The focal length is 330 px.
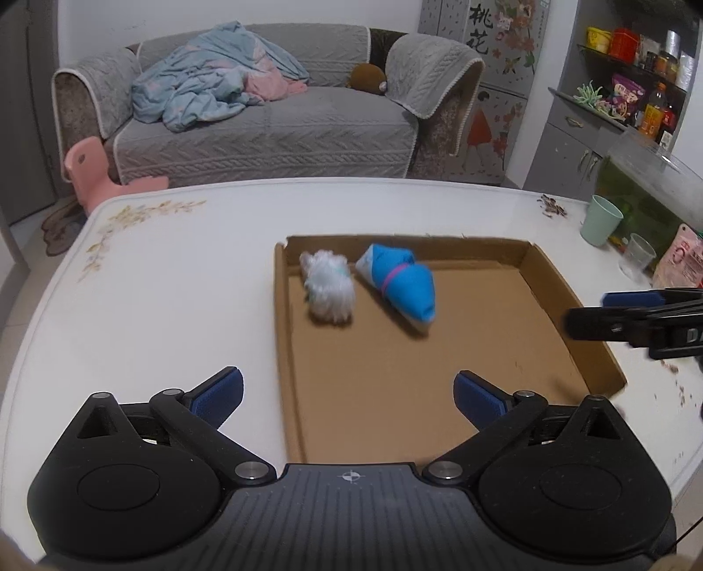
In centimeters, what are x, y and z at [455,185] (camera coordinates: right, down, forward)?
(20.0, -21.7, 57.9)

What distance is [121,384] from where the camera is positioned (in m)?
0.243

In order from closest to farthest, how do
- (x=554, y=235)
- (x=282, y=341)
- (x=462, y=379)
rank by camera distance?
(x=462, y=379), (x=282, y=341), (x=554, y=235)

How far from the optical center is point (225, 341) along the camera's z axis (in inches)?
11.53

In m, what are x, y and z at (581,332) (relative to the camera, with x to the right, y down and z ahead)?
(0.127, 0.018, 0.148)

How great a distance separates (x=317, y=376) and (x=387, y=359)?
0.215 feet

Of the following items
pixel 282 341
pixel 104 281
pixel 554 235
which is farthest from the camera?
pixel 554 235

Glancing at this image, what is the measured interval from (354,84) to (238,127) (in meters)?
0.709

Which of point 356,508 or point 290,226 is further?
point 290,226

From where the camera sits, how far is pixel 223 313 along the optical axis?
31.5 centimetres

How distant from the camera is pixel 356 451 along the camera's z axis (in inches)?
9.14

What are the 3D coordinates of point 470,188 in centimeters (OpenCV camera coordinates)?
(23.0, -21.3, 58.1)

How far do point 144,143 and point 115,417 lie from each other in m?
1.203

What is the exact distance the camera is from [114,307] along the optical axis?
30.0 centimetres

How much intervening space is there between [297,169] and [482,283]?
0.959m

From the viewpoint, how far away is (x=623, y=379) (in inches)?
9.38

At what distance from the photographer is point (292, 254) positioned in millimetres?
342

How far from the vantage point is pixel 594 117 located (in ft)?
3.203

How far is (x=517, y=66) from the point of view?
3.813 ft

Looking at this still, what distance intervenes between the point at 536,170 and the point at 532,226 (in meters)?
1.221

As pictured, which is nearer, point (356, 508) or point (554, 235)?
point (356, 508)

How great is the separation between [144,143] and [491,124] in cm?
156.6
